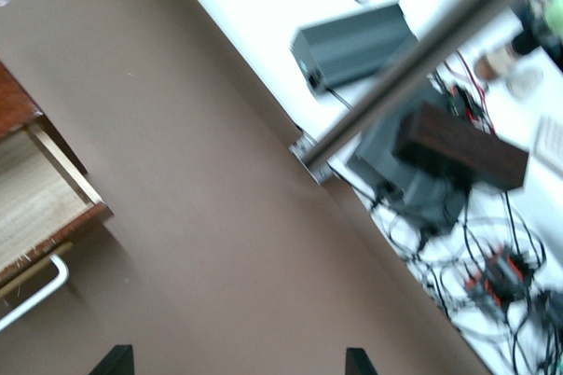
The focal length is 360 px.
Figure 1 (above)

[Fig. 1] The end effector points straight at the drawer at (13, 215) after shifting 12 inches left and 2 inches up.
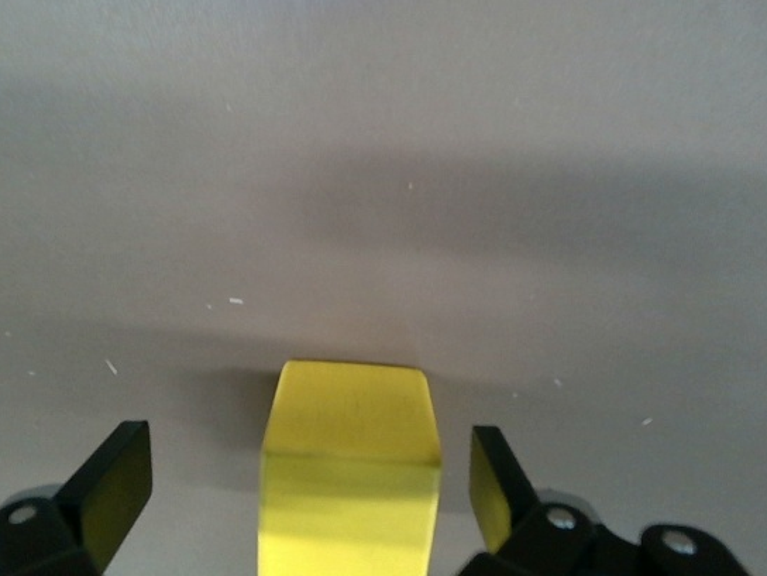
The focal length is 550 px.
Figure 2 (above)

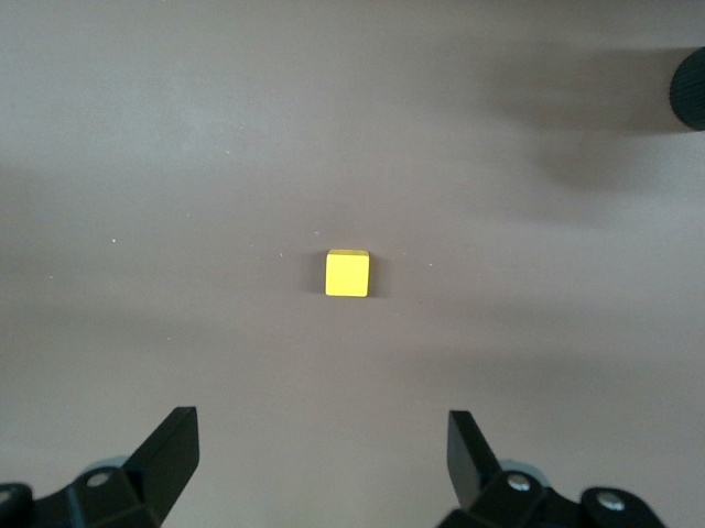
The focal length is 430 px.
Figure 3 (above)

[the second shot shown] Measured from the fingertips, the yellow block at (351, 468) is 1 inch away.
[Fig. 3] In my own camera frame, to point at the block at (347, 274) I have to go up.
